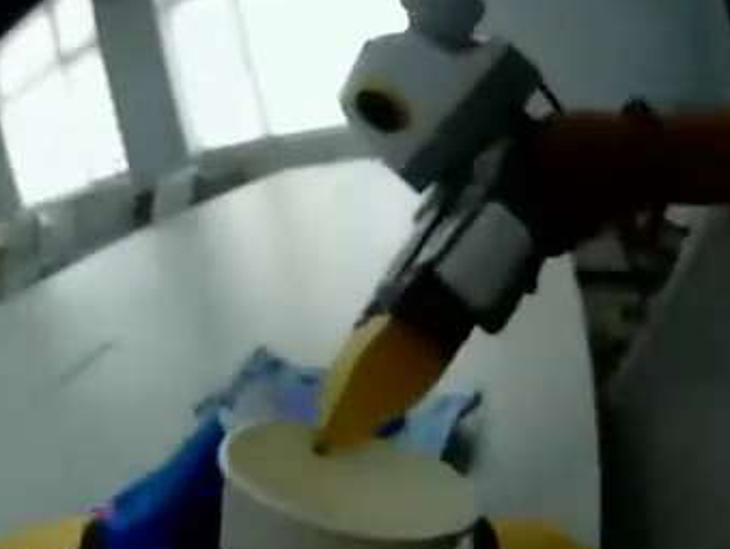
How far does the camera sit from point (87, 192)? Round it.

217 centimeters.

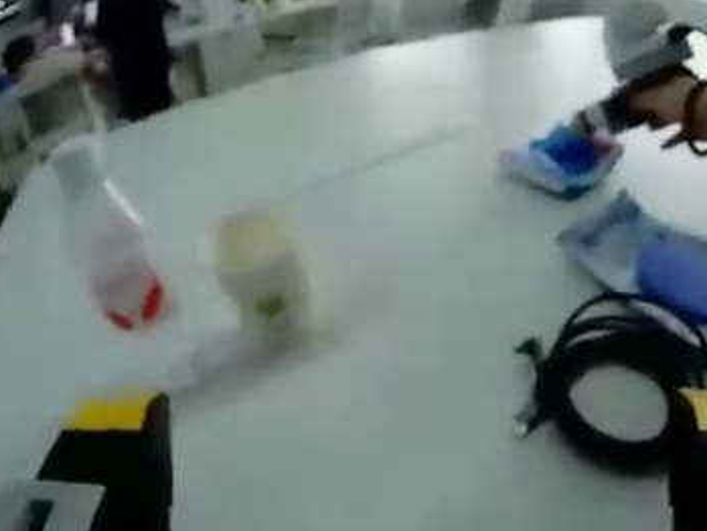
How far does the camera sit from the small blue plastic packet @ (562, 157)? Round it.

39 centimeters.

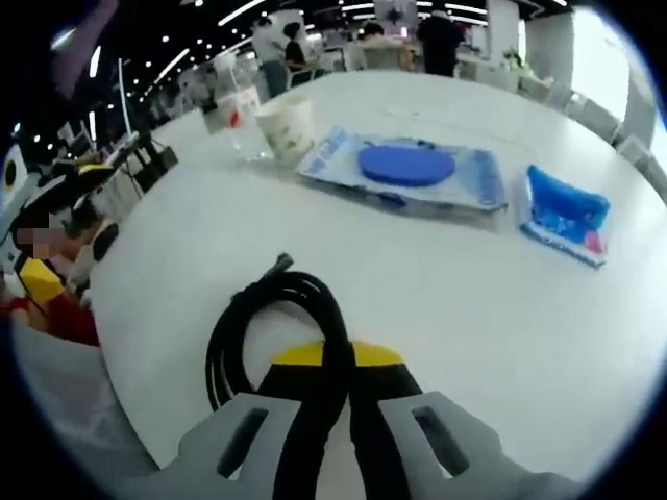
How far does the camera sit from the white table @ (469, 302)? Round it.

13 centimeters.

